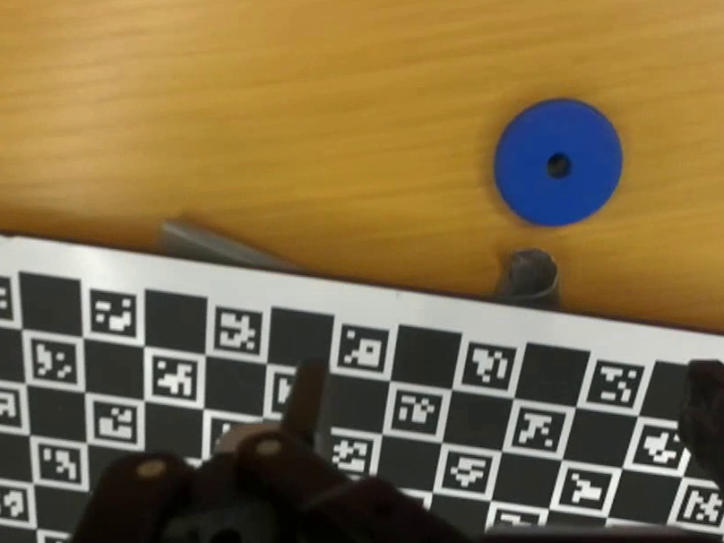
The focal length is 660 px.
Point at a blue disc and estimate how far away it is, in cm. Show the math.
Pixel: (525, 151)
Endpoints: (494, 163), (623, 163)
Span in the image = 623 - 494 = 129 px
Actual span ≈ 3.8 cm
Distance from the camera = focal length × actual span / span in the image = 660 × 3.8 / 129 = 19.4 cm
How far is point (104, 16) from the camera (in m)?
0.20
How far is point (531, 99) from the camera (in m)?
0.20
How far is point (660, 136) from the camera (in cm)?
20.4
